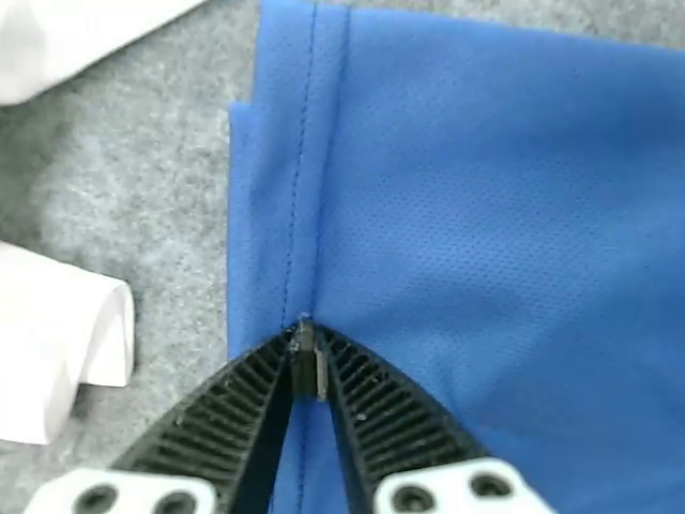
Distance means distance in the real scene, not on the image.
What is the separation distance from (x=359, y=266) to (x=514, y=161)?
0.154ft

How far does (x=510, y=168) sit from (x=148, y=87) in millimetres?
92

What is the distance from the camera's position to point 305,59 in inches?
4.61

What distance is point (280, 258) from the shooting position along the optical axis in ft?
0.410

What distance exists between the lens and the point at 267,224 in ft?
0.407

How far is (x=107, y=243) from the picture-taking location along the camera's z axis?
12.4 cm

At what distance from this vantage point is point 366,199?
123 millimetres

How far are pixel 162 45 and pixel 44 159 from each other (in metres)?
0.041

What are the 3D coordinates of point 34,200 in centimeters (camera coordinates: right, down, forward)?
(-7.5, -1.3, 12.3)

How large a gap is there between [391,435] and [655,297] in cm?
8.6

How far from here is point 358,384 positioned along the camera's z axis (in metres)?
0.103

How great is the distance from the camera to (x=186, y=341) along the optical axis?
0.416ft

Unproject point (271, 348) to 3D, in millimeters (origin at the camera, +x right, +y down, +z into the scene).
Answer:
(-14, 22, 114)

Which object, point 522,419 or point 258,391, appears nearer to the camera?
point 258,391

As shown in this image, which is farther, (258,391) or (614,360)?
(614,360)

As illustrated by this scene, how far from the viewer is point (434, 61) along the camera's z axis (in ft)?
0.388

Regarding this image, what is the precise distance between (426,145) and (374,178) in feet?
0.050

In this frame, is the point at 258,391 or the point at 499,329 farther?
the point at 499,329

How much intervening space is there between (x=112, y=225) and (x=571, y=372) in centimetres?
12.5

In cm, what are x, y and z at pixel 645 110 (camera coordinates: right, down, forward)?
(7.7, -3.5, 12.0)

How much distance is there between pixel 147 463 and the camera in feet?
0.267
